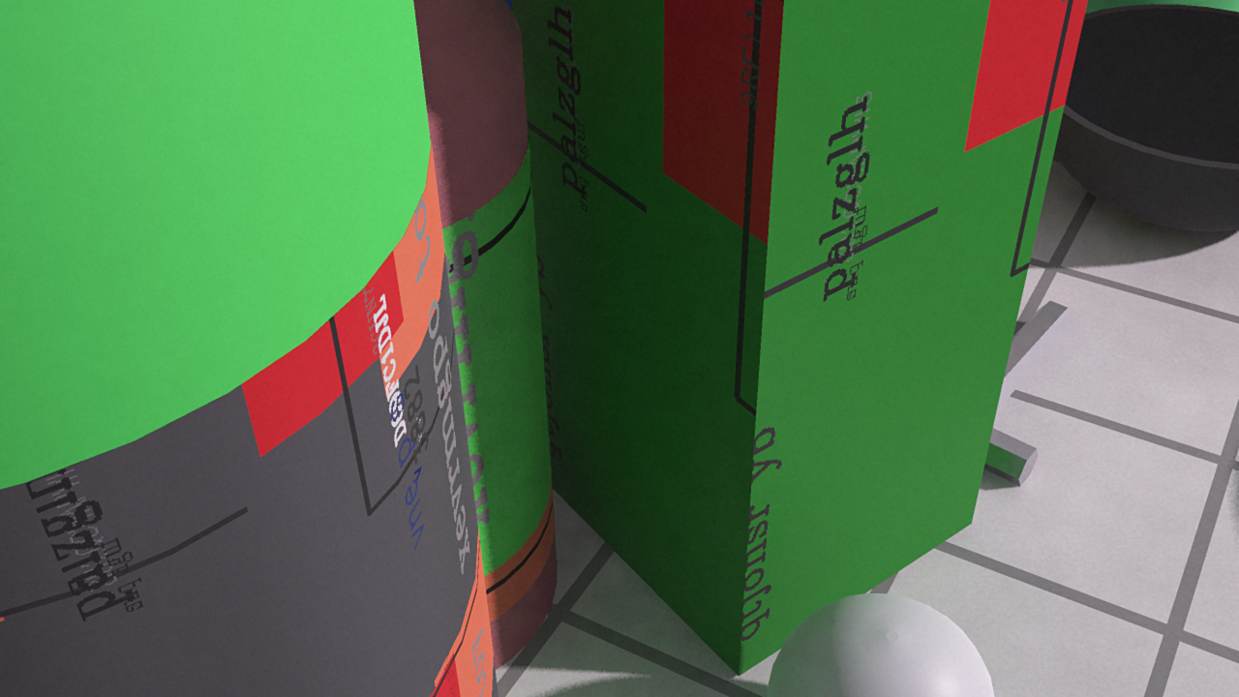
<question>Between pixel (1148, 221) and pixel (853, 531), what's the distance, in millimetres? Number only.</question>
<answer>168</answer>
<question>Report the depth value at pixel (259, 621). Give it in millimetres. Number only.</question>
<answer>115</answer>
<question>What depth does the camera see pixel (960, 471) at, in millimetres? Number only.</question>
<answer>280</answer>
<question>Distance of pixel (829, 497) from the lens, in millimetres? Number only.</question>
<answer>251</answer>
